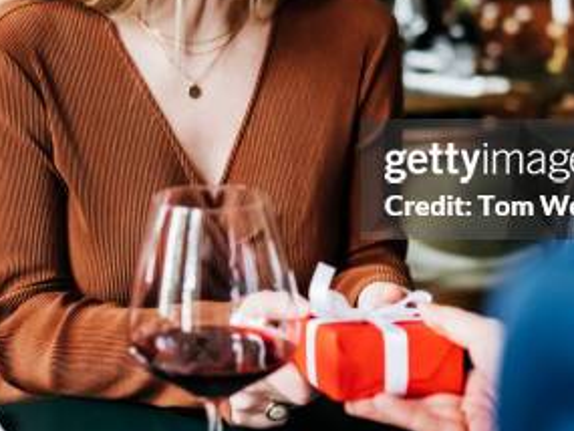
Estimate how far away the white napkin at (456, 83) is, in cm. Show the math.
Edge pixels: (402, 81), (510, 88)
Real size: about 26.3 cm
Size in pixels = sqrt((510 - 402)^2 + (88 - 81)^2) = 108 px
Focal length: about 1300 px
Distance = focal length * real size / size in pixels = 1300 * 26.3 / 108 = 316.6 cm
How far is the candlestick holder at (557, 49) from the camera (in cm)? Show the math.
Edge pixels: (558, 22), (556, 75)
Real size: about 14.3 cm
Size in pixels = sqrt((558 - 556)^2 + (75 - 22)^2) = 53 px
Distance = focal length * real size / size in pixels = 1300 * 14.3 / 53 = 350.8 cm
